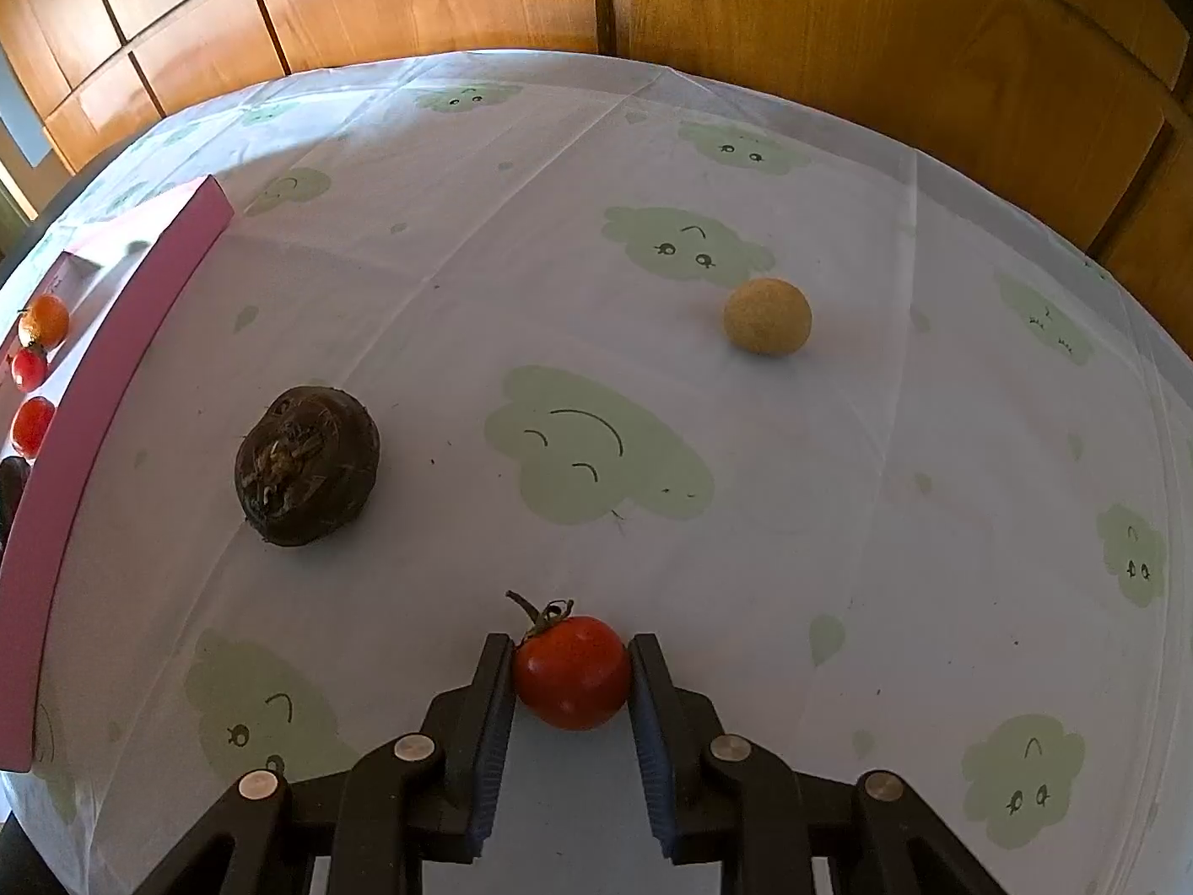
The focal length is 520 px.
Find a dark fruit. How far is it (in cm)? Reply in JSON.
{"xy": [306, 468], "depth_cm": 12.0}
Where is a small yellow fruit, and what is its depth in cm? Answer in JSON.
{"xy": [765, 316], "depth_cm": 13.9}
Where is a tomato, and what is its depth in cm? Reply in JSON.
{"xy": [573, 670], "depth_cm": 10.4}
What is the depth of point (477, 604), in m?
0.129
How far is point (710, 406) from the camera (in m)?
0.147
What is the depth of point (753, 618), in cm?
12.4
